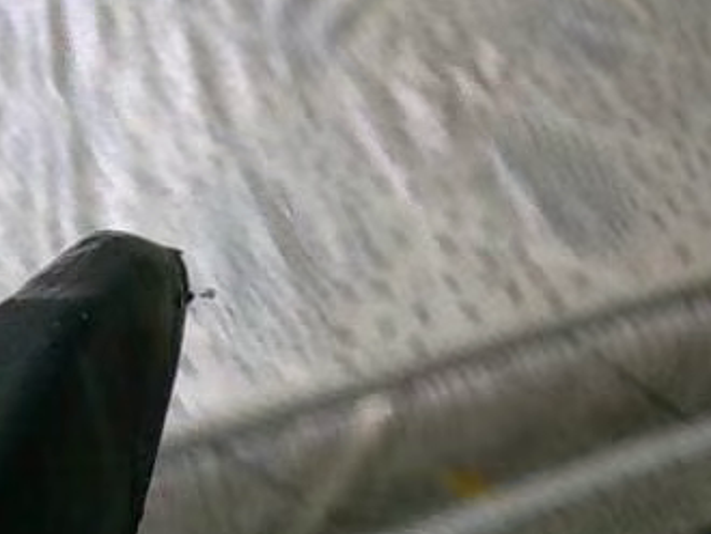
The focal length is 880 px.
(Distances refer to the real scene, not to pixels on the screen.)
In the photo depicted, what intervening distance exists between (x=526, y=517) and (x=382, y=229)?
141 millimetres

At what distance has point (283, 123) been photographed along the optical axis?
0.446 m

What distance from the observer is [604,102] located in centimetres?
47.1

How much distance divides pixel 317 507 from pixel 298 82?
230mm

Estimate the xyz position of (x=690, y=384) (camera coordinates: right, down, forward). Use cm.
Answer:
(14.8, 5.2, 38.4)

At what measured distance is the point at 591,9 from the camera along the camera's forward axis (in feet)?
1.770

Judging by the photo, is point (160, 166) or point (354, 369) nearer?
point (354, 369)

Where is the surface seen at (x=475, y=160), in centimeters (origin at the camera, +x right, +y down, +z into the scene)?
(6.0, -5.3, 43.1)

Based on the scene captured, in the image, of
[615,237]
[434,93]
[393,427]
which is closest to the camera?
[393,427]

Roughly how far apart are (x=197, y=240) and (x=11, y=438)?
1.074ft

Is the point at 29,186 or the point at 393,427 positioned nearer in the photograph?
the point at 393,427

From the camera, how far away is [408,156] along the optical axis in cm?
43.2

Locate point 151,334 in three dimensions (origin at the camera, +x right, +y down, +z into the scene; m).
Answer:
(-0.021, 0.007, 0.092)

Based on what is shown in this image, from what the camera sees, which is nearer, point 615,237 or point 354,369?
point 354,369

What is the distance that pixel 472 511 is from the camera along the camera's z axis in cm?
37.2

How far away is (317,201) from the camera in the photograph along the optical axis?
0.407 metres

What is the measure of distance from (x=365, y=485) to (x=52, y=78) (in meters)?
0.272

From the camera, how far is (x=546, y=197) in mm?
414

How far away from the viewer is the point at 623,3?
546 mm

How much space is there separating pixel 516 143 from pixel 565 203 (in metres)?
0.048

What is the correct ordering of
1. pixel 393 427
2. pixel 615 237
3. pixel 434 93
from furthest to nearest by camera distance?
pixel 434 93 > pixel 615 237 > pixel 393 427

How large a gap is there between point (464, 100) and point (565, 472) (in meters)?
0.199

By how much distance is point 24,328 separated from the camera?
0.072 metres
